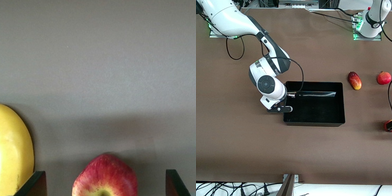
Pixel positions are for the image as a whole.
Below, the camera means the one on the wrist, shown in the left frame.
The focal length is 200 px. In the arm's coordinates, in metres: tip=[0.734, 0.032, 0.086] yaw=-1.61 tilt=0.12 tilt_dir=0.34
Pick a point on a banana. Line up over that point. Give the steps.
Banana: at (7, 148)
Spot straight below the gripper: (112, 156)
Error right in the image ≈ -0.118 m
Error up in the image ≈ 0.008 m
Image right, in the arm's axes = (cos(yaw), sin(yaw)) = (cos(-1.61), sin(-1.61)) = (-0.039, -0.999)
Image up, in the arm's axes = (-sin(yaw), cos(yaw)) = (0.999, -0.039)
Move = error right * image right + error up * image up = -0.118 * (-0.039, -0.999) + 0.008 * (0.999, -0.039) = (0.013, 0.118) m
Target = tip + move = (0.734, 0.032) + (0.013, 0.118) = (0.747, 0.150) m
Length of the move = sqrt(0.013^2 + 0.118^2) = 0.119 m
Lined up to begin with (within 0.02 m)? 0.119 >= 0.02, so no
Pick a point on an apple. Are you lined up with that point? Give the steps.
Apple: at (104, 195)
Spot straight below the gripper: (112, 156)
Error right in the image ≈ -0.007 m
Error up in the image ≈ -0.034 m
Image right, in the arm's axes = (cos(yaw), sin(yaw)) = (cos(-1.61), sin(-1.61)) = (-0.039, -0.999)
Image up, in the arm's axes = (-sin(yaw), cos(yaw)) = (0.999, -0.039)
Move = error right * image right + error up * image up = -0.007 * (-0.039, -0.999) + (-0.034) * (0.999, -0.039) = (-0.034, 0.008) m
Target = tip + move = (0.734, 0.032) + (-0.034, 0.008) = (0.700, 0.040) m
Length of the move = sqrt((-0.034)^2 + 0.008^2) = 0.035 m
Lined up (within 0.02 m)? 0.035 >= 0.02, so no
